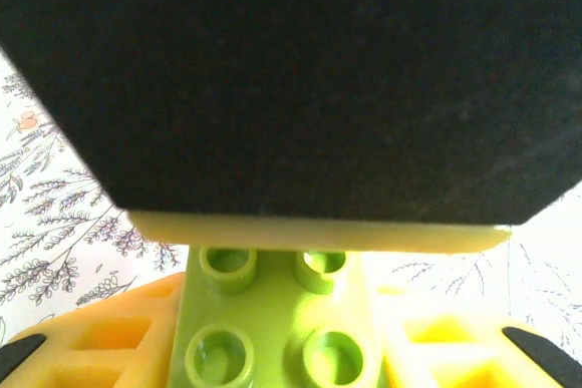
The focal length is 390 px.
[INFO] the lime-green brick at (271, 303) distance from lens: 63 millimeters.
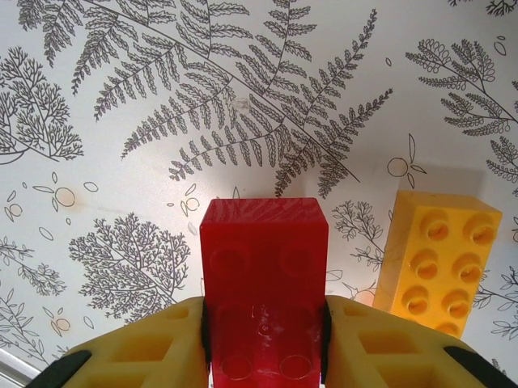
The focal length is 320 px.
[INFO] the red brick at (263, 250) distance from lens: 83 millimeters.
